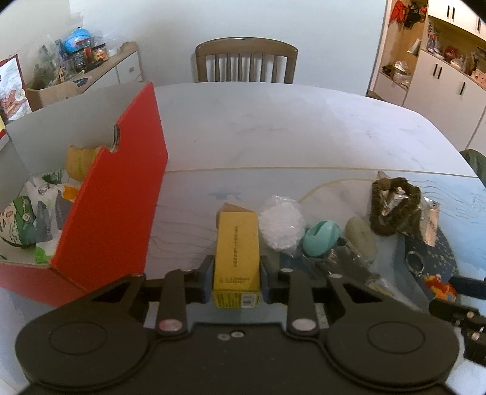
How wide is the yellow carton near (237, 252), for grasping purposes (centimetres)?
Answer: Side to side, the width of the yellow carton near (237, 252) is about 2.9 centimetres.
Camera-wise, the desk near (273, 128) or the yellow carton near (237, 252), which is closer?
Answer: The nearer to the camera, of the desk near (273, 128) and the yellow carton near (237, 252), is the yellow carton.
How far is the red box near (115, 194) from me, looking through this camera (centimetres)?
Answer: From where the picture was taken, the red box near (115, 194) is about 13.8 centimetres away.
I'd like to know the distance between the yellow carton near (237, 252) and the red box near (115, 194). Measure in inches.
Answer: The red box near (115, 194) lies at a distance from the yellow carton near (237, 252) of about 3.6 inches.
